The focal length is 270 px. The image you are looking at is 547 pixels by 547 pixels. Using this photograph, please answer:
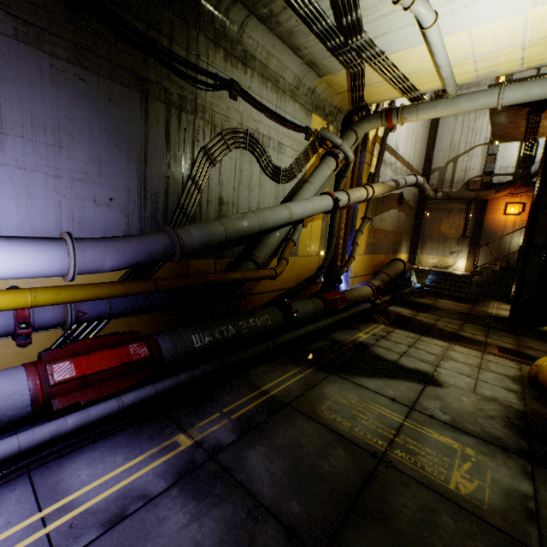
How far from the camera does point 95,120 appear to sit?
432cm

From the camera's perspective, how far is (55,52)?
3.85 m

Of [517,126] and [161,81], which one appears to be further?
[517,126]

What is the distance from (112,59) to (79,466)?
5722 millimetres

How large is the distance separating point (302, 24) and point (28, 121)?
5565 millimetres

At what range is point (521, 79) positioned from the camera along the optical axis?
8977 mm

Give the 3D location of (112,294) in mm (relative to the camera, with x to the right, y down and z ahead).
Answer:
(-2315, 301, 3930)

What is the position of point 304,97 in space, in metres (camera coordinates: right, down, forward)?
(0.92, -5.21, 8.07)

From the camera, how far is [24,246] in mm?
3062

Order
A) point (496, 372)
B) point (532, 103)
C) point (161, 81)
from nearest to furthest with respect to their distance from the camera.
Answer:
point (161, 81), point (496, 372), point (532, 103)

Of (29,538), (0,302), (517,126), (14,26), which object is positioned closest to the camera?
(29,538)

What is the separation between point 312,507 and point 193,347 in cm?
303

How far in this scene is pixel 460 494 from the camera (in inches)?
122

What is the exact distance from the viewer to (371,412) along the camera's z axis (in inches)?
174

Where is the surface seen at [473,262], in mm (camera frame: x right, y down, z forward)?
(11593, -618, 15820)

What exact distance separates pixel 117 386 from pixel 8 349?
1.73 metres

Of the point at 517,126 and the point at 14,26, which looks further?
the point at 517,126

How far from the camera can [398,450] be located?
12.0 ft

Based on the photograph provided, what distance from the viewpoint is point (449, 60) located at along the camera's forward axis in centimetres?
658

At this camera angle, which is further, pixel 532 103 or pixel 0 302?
pixel 532 103

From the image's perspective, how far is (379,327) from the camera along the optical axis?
873 cm

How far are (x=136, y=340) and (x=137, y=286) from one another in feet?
3.10

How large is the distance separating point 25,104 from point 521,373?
10574 millimetres
